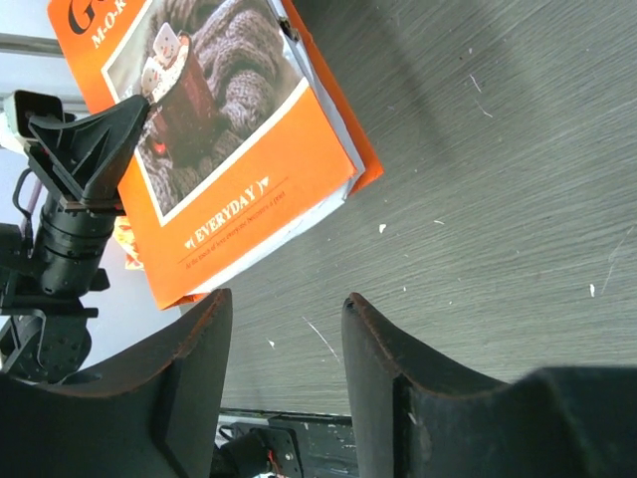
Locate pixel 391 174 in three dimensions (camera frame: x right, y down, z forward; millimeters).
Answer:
(68, -60, 410)

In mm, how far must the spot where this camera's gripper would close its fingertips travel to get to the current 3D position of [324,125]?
97

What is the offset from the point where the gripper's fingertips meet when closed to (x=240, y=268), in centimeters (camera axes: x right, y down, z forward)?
(-3.6, -0.2, 11.1)

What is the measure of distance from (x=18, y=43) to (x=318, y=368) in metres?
0.592

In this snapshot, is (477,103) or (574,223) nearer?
(574,223)

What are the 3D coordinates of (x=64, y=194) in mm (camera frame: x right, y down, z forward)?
(-188, -33, 305)

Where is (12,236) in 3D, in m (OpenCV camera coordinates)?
(-0.249, -0.002, 0.334)

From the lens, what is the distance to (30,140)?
0.328 meters

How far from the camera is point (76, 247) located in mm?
345

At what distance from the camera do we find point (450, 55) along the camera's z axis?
1.140 ft

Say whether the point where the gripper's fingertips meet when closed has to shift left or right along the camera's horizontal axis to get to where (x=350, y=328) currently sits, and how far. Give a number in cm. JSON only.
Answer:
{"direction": "right", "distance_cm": 2.1}

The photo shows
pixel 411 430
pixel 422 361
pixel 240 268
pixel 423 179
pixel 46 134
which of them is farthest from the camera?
pixel 423 179

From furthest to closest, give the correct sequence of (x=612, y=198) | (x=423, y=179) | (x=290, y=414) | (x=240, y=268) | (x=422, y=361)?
1. (x=290, y=414)
2. (x=423, y=179)
3. (x=612, y=198)
4. (x=240, y=268)
5. (x=422, y=361)

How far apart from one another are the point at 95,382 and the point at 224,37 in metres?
0.225

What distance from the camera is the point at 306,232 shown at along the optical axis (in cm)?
52.0

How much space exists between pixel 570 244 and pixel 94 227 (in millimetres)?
359

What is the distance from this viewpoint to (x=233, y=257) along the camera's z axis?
0.821 feet

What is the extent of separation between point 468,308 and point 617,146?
0.527 ft

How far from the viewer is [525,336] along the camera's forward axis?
336 mm

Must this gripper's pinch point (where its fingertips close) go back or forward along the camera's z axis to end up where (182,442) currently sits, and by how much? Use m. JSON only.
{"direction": "back", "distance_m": 0.066}

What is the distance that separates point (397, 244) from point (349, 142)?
0.716 ft

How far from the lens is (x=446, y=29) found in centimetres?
34.6

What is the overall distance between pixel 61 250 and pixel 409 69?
1.089 ft

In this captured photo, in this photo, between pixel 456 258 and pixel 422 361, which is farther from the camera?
pixel 456 258

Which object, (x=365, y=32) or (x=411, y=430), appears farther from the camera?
(x=365, y=32)

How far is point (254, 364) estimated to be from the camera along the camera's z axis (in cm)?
67.0

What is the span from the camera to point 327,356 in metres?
0.524
